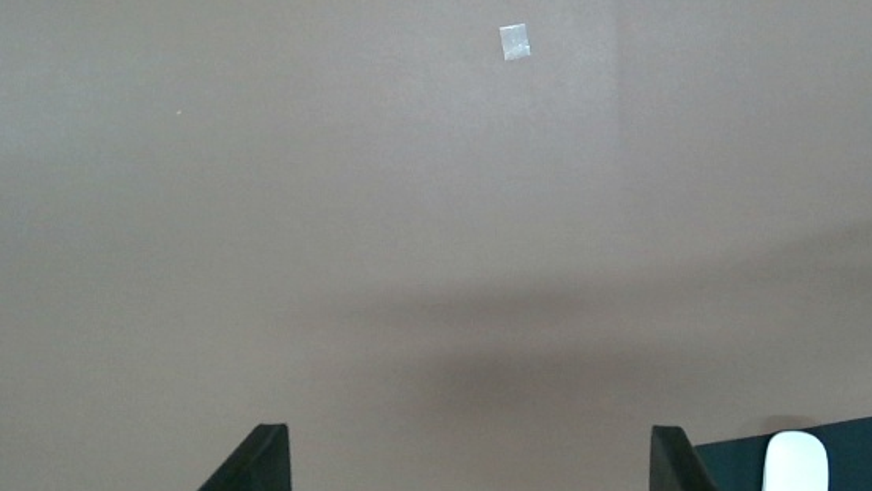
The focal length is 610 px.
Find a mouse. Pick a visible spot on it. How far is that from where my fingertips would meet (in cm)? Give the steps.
Where the fingertips would meet: pixel (471, 440), depth: about 16.4 cm
Mouse: pixel (797, 469), depth: about 55.9 cm
Ahead = object depth - fingertip depth = 55.9 - 16.4 = 39.5 cm
Right of the fingertips: about 27.5 cm
Down from the fingertips: about 17.8 cm
Straight-line distance = sqrt(ahead^2 + right^2 + down^2) = sqrt(39.5^2 + 27.5^2 + 17.8^2) = 51.3 cm
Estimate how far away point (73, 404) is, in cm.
61.6
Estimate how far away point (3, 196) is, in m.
0.59
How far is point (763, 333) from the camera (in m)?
0.57
